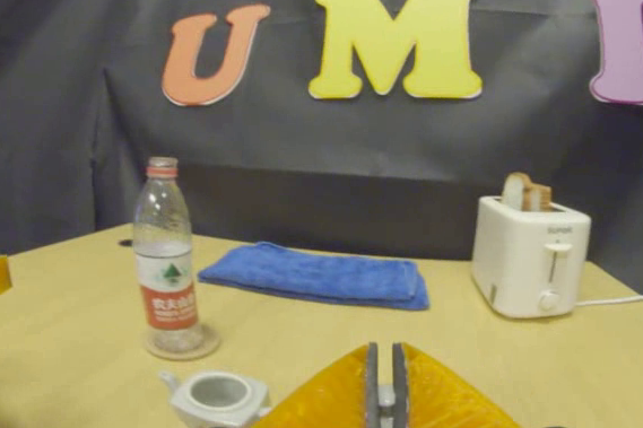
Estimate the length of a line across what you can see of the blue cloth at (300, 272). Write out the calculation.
Real size ≈ 32.8 cm
Edge pixels: (216, 262), (425, 288)
Size in the image = √((425 − 216)² + (288 − 262)²) = 211 px
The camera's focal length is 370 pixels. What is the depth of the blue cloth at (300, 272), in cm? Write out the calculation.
Depth = focal length × real size ÷ size in the image = 370 × 32.8 ÷ 211 = 57.5 cm
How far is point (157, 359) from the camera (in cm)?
30.7
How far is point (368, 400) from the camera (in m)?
0.097
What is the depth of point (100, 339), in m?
0.316
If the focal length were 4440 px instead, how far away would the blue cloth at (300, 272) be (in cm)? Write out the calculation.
Depth = focal length × real size ÷ size in the image = 4440 × 32.8 ÷ 211 = 690.2 cm
